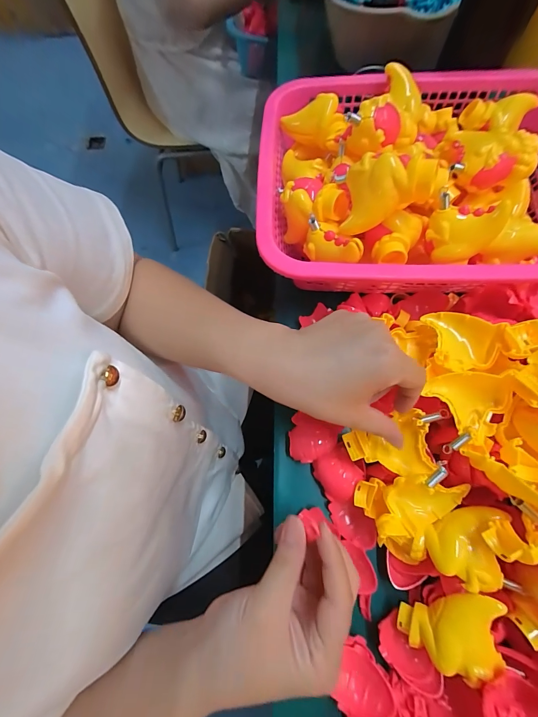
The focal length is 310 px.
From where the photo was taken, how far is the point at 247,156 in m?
0.84

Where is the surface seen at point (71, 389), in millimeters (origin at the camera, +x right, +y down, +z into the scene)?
(-106, 17, 165)

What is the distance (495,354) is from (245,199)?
0.92 metres

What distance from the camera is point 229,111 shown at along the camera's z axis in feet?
2.57

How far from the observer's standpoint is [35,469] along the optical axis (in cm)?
14.5

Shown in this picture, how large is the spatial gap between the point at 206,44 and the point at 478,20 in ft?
2.04

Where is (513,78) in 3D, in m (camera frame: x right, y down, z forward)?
(0.264, -0.302, 0.333)

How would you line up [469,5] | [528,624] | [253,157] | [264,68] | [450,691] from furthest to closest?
[253,157]
[264,68]
[469,5]
[450,691]
[528,624]

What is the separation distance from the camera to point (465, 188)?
1.004 ft

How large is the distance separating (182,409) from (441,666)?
0.846 feet

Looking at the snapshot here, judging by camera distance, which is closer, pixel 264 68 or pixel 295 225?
pixel 295 225

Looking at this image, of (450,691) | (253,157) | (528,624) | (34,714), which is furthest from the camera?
(253,157)

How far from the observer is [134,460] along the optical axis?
0.20 m

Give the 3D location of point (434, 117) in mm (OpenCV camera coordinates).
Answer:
(186, -271, 347)

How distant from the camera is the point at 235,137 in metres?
0.84

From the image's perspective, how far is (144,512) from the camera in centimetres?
21.2

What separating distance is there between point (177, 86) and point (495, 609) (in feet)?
3.61

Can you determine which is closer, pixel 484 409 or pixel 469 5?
pixel 484 409

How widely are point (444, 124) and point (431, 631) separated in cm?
48.7

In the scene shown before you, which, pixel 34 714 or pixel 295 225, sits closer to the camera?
pixel 34 714

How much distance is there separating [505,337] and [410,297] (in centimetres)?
11.6

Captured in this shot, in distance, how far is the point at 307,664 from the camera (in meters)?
0.18

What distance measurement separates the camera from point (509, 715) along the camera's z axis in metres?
0.20
